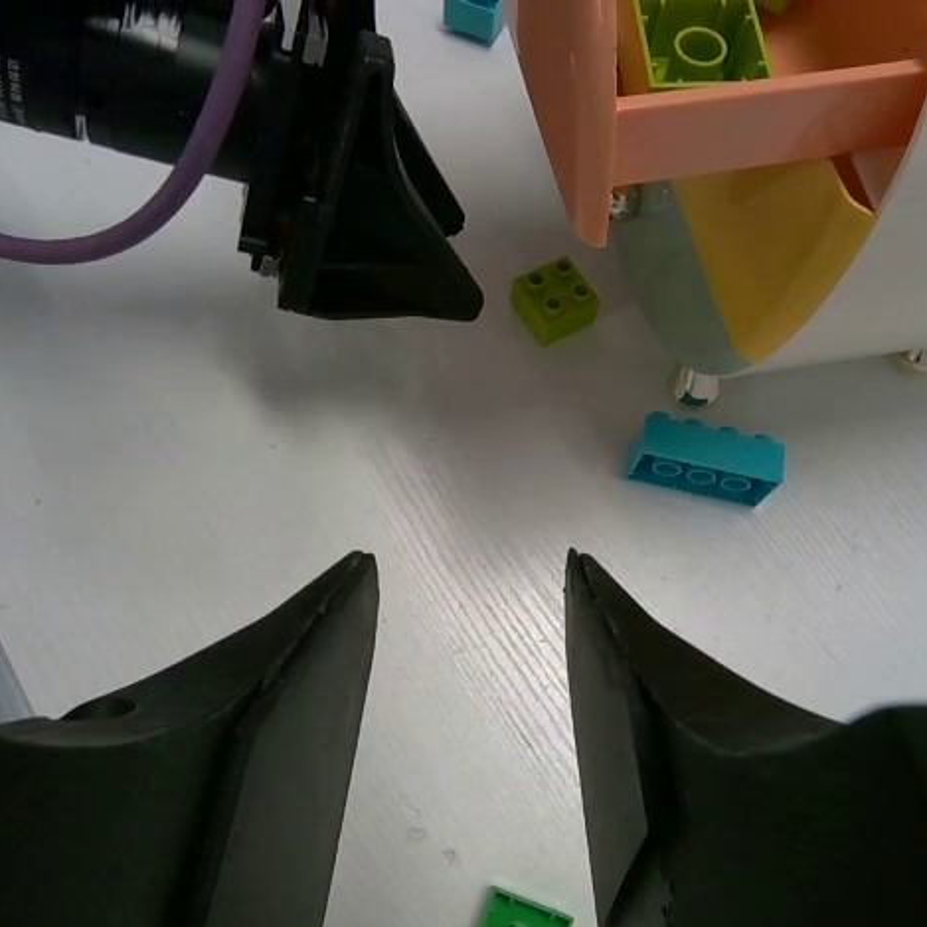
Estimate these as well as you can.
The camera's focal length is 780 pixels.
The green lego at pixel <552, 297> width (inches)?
1.4 in.

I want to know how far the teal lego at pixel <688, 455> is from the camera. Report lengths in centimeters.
33.6 cm.

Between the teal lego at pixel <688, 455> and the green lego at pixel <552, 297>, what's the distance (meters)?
0.103 m.

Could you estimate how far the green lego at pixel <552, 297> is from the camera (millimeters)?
372 mm.

